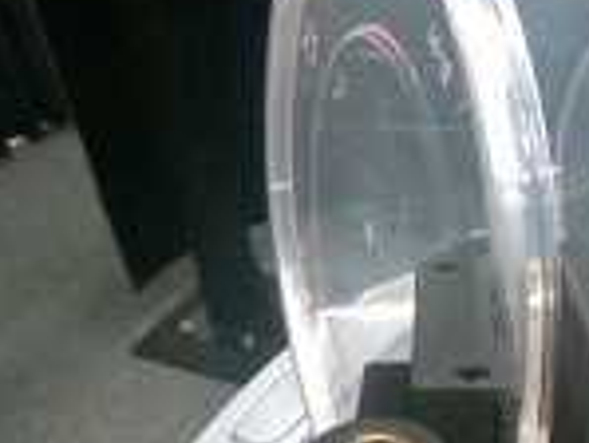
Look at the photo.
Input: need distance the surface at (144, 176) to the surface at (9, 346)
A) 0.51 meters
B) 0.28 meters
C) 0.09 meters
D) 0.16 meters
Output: A) 0.51 meters
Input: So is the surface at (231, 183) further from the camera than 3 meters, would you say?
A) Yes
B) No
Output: B) No
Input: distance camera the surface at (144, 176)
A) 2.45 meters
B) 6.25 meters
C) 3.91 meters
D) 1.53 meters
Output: D) 1.53 meters
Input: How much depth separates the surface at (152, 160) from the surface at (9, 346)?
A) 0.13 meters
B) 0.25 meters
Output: B) 0.25 meters
